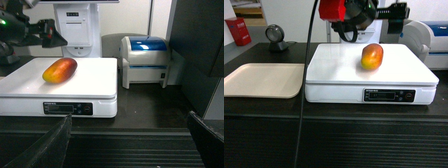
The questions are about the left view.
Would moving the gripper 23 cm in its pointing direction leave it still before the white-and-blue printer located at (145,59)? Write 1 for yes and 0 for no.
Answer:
1
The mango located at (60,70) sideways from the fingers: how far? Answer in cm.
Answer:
16.0 cm left, approximately.
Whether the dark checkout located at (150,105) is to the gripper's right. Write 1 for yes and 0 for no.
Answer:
1
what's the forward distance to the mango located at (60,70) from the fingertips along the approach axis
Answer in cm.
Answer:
Close to 27.7 cm.
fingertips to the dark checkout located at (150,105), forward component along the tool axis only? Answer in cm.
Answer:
29.8 cm in the pointing direction.
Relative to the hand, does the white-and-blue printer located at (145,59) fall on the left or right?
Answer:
My answer: right.
